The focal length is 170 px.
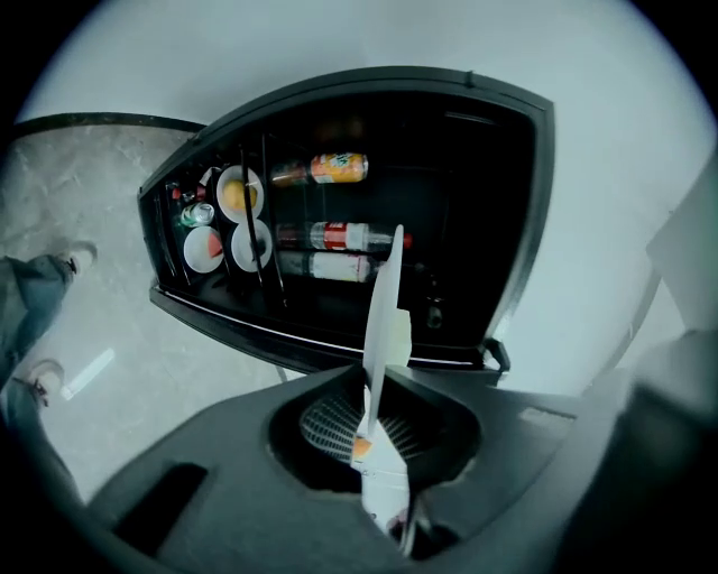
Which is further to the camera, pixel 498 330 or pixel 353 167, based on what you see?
pixel 353 167

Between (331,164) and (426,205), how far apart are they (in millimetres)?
262

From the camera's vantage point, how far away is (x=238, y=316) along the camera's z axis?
31.9 centimetres

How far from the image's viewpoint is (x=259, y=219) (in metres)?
0.448

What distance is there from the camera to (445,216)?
41.3 centimetres

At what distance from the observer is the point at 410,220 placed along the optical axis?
435mm

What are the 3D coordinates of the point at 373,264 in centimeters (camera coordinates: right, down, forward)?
(2.4, -5.1, 38.2)

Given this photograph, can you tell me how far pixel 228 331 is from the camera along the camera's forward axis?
0.303 metres

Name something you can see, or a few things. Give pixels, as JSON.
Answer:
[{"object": "plate", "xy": [384, 304]}]

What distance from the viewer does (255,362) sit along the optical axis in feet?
3.345

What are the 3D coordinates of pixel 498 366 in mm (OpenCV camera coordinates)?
(208, 122, 203)

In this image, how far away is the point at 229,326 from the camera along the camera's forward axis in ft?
1.002

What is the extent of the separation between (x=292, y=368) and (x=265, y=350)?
6.6 cm

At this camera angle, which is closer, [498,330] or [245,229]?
[498,330]

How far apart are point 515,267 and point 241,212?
0.568 meters

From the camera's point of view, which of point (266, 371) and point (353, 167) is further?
point (266, 371)

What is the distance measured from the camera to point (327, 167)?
322 millimetres

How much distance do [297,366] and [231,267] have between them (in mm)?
343
